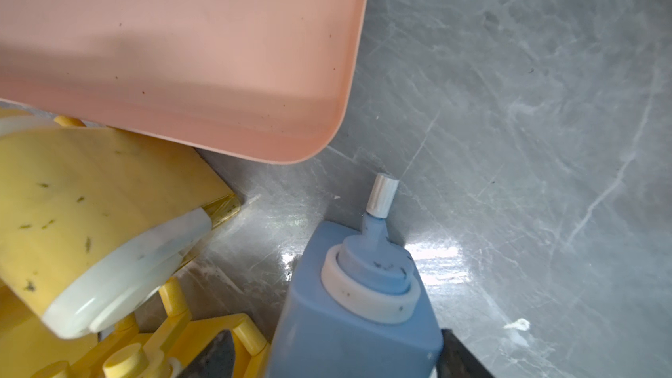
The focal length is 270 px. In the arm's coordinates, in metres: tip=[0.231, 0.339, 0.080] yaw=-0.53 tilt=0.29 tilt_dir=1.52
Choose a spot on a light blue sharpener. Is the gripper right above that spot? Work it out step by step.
Light blue sharpener: pixel (349, 363)
Spot straight below the gripper: (336, 345)
Error right in the picture ≈ 0.006 m
Error up in the picture ≈ 0.004 m
Picture right, in the arm's axes = (cos(yaw), sin(yaw)) = (cos(-0.53), sin(-0.53)) = (0.863, -0.506)
Picture up, in the arm's axes = (-sin(yaw), cos(yaw)) = (0.506, 0.863)
Move = error right * picture right + error up * picture up = 0.006 * (0.863, -0.506) + 0.004 * (0.506, 0.863) = (0.007, 0.000) m
New position = tip + move = (0.231, 0.339) + (0.007, 0.000) = (0.238, 0.339) m
Length of the move = sqrt(0.007^2 + 0.000^2) = 0.007 m
Lined up (within 0.02 m)? 0.007 < 0.02, so yes
